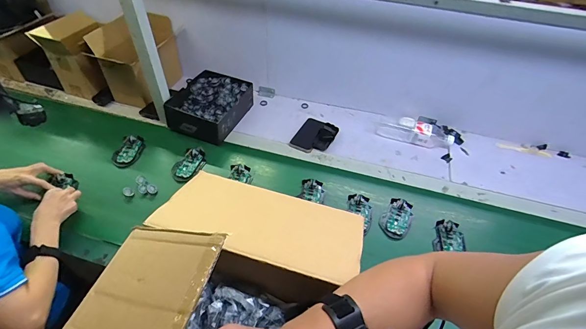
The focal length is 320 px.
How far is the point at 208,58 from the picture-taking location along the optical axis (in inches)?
45.64

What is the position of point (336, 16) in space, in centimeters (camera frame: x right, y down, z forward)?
(12.5, -42.4, 92.7)

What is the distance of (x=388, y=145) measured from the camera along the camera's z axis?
1.00 m

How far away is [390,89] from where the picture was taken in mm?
1048

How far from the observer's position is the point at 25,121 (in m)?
0.68

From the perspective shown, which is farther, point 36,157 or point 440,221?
point 36,157

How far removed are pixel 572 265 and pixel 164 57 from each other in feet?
3.96

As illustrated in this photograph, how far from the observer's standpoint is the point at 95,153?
940mm

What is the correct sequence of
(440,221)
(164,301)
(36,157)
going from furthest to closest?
(36,157) → (440,221) → (164,301)

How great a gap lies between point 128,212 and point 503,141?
3.595ft

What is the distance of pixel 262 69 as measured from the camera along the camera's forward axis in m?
1.18

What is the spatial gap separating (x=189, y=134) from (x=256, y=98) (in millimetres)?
299

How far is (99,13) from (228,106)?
66.4cm

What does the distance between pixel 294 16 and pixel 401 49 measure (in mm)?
336

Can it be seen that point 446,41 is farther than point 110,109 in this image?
No

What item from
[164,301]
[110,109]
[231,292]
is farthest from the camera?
[110,109]

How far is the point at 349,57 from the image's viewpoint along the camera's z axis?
3.405 feet

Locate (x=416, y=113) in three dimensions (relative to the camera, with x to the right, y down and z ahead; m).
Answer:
(0.414, -0.170, 1.085)

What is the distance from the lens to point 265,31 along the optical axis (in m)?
1.07

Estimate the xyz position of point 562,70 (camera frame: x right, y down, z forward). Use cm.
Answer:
(69.4, -24.2, 83.6)

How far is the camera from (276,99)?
1.15 m

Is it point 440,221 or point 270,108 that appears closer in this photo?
point 440,221

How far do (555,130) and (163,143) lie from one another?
116.1cm
